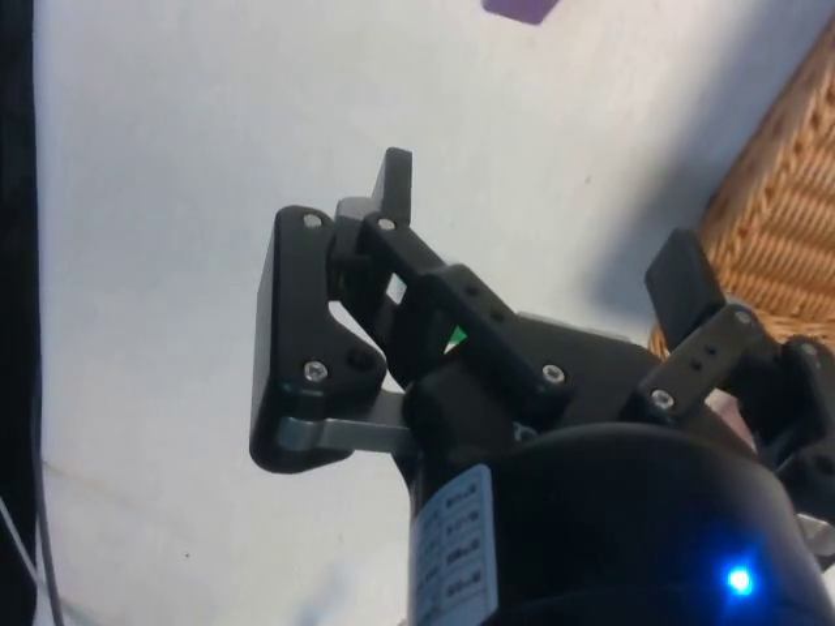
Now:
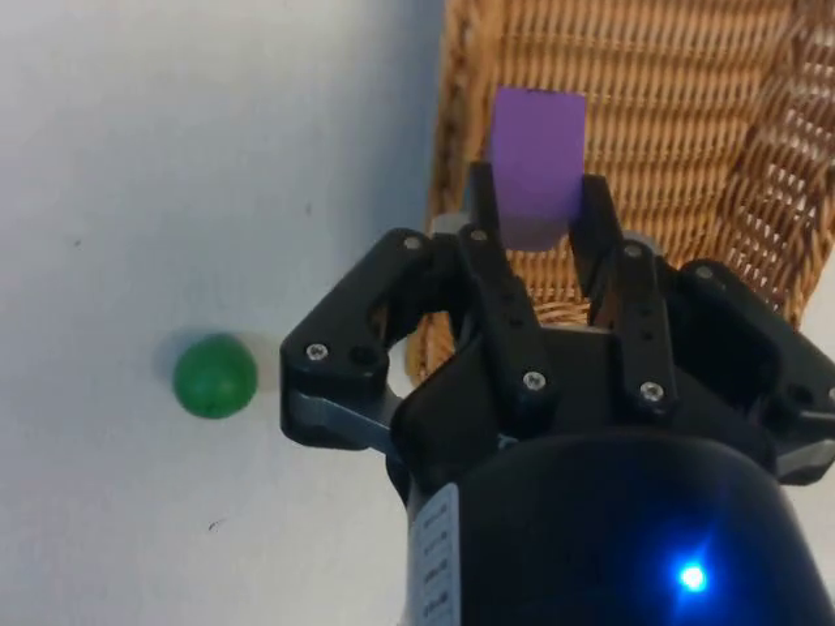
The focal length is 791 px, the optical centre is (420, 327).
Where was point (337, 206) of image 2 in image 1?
[617, 182]
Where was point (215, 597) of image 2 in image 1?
[333, 500]
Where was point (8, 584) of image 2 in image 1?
[158, 447]
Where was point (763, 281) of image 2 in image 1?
out of view
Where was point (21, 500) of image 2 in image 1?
[215, 372]
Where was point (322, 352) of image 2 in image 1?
moved
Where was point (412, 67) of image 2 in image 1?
[739, 82]
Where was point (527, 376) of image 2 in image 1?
moved
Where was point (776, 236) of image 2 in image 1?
out of view
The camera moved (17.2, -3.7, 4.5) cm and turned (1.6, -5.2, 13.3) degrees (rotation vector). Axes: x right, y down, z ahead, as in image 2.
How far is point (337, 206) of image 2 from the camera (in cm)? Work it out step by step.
In image 1: (617, 182)
Lens distortion: small
Without the rotation = (617, 182) rotated by (-1.6, 5.2, -13.3) degrees = (656, 151)
Disparity in x = 656 - 337 = 319 px
Pixels from centre = 656 - 420 = 236 px
Depth = (focal length × move right - pixels from centre × move ahead) / disparity = (791 × 17.2 - 236 × 4.5) / 319 = (13605.2 - 1062) / 319 = 12543.2 / 319 = 39.3 cm
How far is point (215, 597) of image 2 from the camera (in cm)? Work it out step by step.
In image 1: (333, 500)
Lens distortion: small
Without the rotation = (333, 500) rotated by (-1.6, 5.2, -13.3) degrees = (449, 530)
Disparity in x = 449 - 215 = 234 px
Pixels from centre = 449 - 420 = 29 px
Depth = (focal length × move right - pixels from centre × move ahead) / disparity = (791 × 17.2 - 29 × 4.5) / 234 = (13605.2 - 130.5) / 234 = 13474.7 / 234 = 57.6 cm
